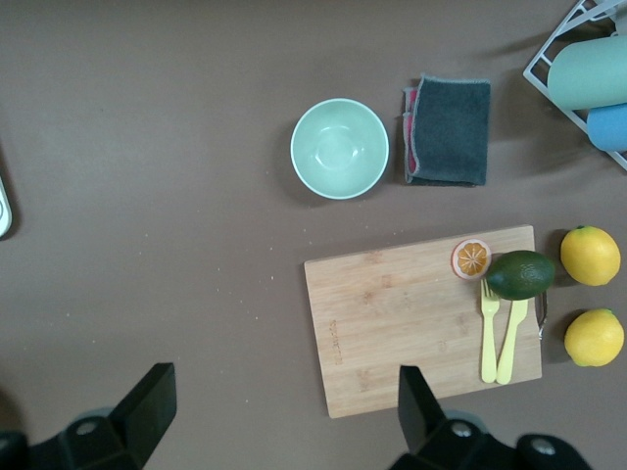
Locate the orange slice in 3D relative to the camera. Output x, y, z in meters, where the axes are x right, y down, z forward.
0.218, 0.033, 0.529
